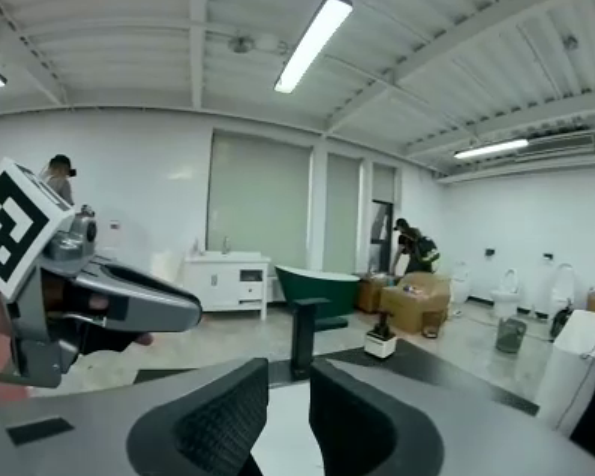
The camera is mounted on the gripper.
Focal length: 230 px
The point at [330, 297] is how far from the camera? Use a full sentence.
From the lens, the point at [330, 297] is about 9.5 feet away.
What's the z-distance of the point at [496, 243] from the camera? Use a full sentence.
From the viewpoint of this photo, the point at [496, 243] is 11.6 feet away.
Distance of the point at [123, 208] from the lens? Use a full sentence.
The estimated depth of the point at [123, 208] from the camera is 8.1 feet.
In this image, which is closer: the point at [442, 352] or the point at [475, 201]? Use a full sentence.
The point at [442, 352] and the point at [475, 201] differ in depth, and the closer of them is the point at [442, 352].
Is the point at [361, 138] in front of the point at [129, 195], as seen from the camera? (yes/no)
No
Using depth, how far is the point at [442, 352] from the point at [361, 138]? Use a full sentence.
The distance separating the point at [442, 352] and the point at [361, 138] is roughly 10.7 feet.
